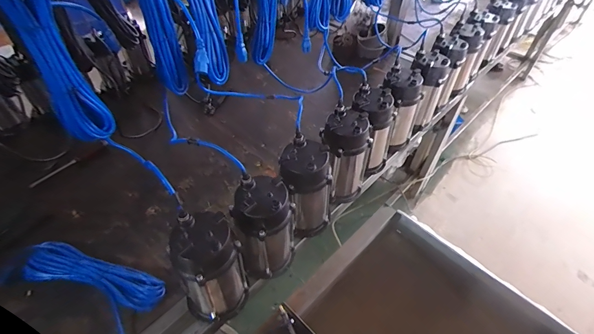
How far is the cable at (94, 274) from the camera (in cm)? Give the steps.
Edges: (26, 258), (163, 295)
Physical span: about 34.0 cm
Apparent span = sqrt((163 - 26)^2 + (295 - 258)^2) = 142 px
Focal length: about 320 px
Depth = focal length * physical span / apparent span = 320 * 34.0 / 142 = 76.6 cm
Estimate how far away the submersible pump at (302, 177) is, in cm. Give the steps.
Edges: (298, 130), (311, 236)
Physical span: about 27.7 cm
Apparent span = sqrt((311 - 298)^2 + (236 - 130)^2) = 107 px
Depth = focal length * physical span / apparent span = 320 * 27.7 / 107 = 82.8 cm
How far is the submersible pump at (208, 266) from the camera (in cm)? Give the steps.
Edges: (197, 212), (218, 320)
Physical span: about 23.1 cm
Apparent span = sqrt((218 - 197)^2 + (320 - 212)^2) = 110 px
Depth = focal length * physical span / apparent span = 320 * 23.1 / 110 = 67.2 cm
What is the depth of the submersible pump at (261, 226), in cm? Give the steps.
Edges: (246, 174), (276, 276)
Physical span: about 25.0 cm
Apparent span = sqrt((276 - 246)^2 + (276 - 174)^2) = 106 px
Depth = focal length * physical span / apparent span = 320 * 25.0 / 106 = 75.5 cm
